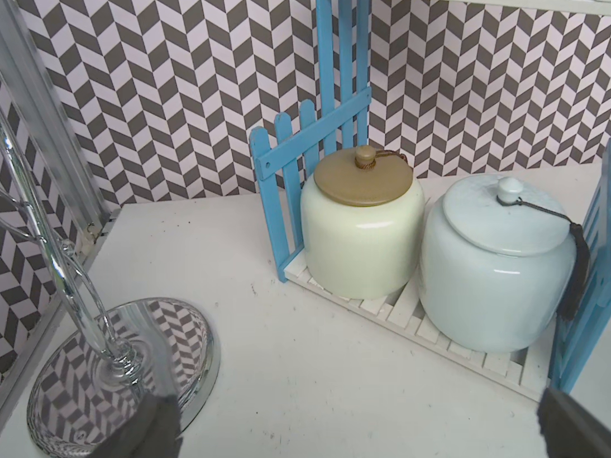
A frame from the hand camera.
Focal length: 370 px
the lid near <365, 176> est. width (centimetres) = 6.1
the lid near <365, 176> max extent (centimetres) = 9.9
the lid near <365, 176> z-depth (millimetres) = 376
